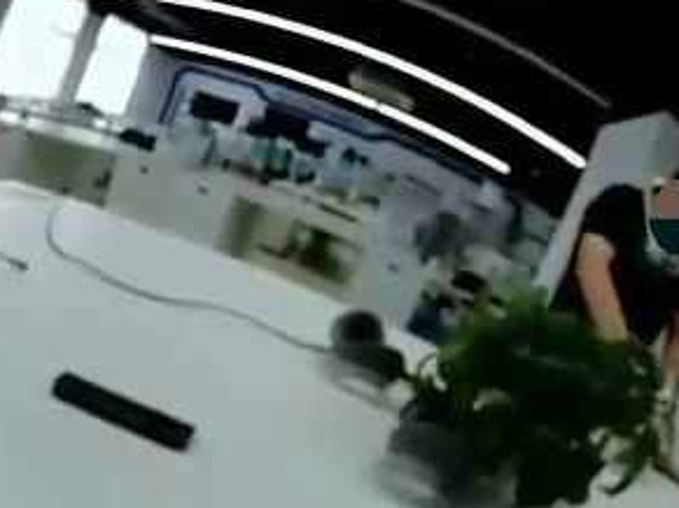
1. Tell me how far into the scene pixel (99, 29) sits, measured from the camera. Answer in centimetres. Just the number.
446.9
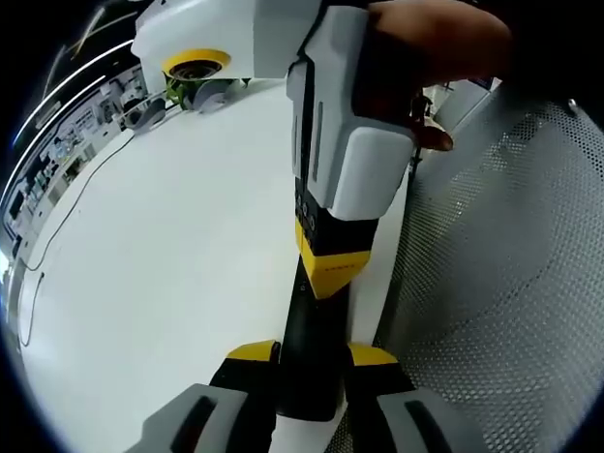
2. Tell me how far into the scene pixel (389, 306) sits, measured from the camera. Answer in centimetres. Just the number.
13.6
